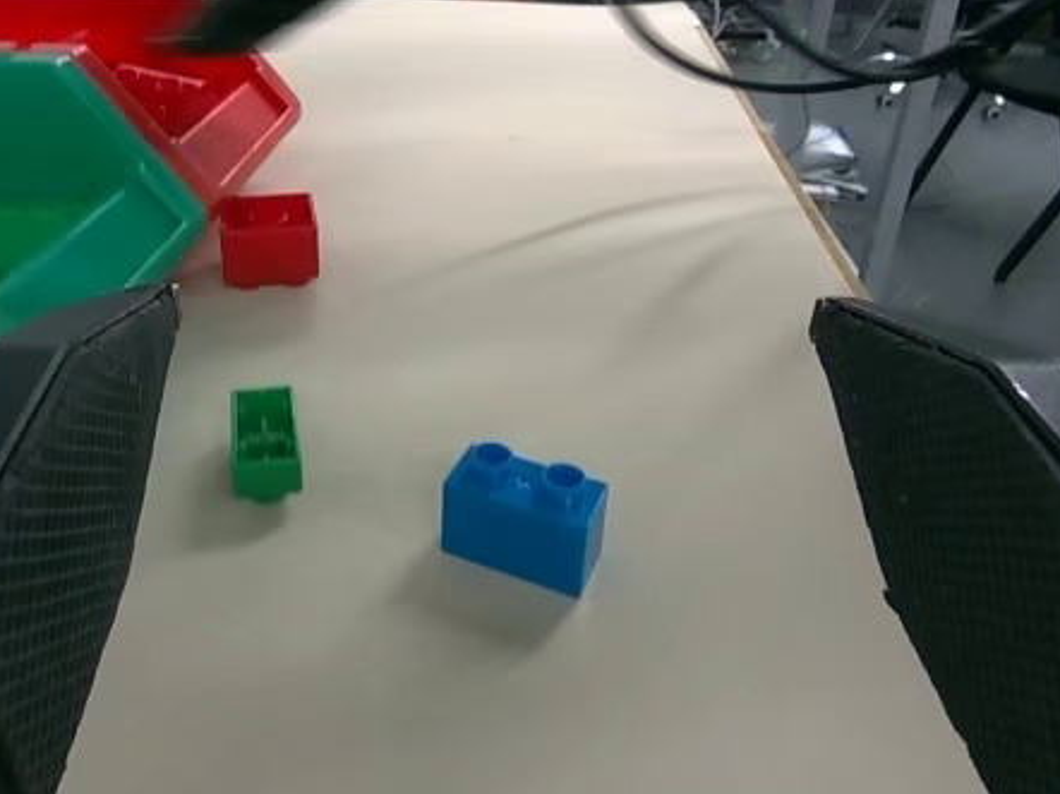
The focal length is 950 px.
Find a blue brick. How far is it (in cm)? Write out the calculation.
Location: (519, 516)
Opposite edges: (445, 488), (600, 540)
Size in pixels = √((600 − 445)² + (540 − 488)²) = 163 px
True size ≈ 3.5 cm
Depth = focal length × true size / size in pixels = 950 × 3.5 / 163 = 20.4 cm
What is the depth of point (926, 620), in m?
0.079
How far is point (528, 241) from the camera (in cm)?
35.9
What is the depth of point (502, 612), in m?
0.196
